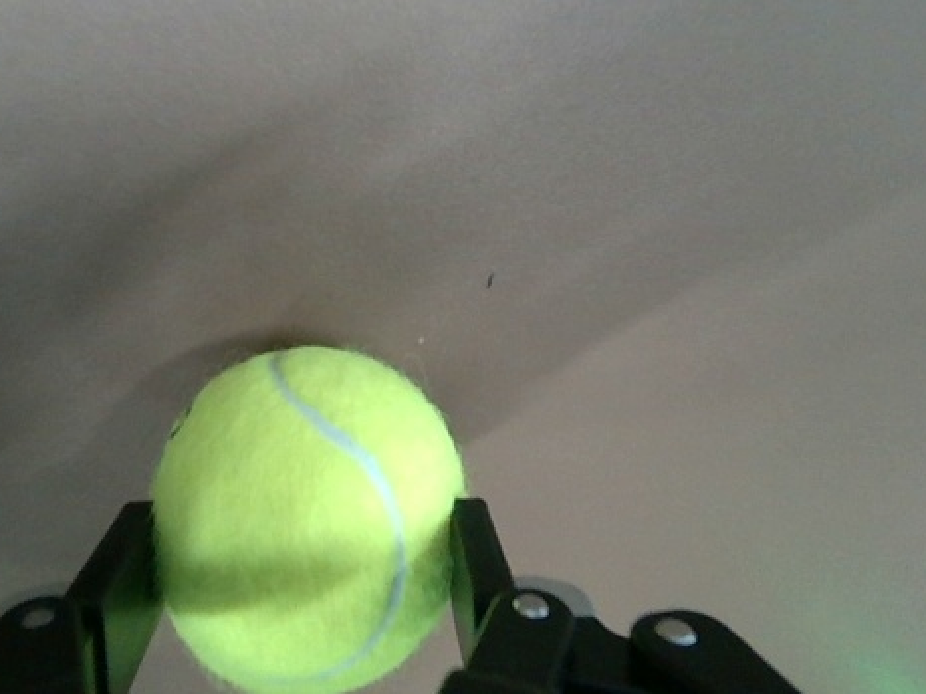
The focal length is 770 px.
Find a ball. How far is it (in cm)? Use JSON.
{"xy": [308, 480], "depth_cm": 14.1}
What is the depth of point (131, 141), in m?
0.168
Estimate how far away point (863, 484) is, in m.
0.257
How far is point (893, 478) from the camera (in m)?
0.259
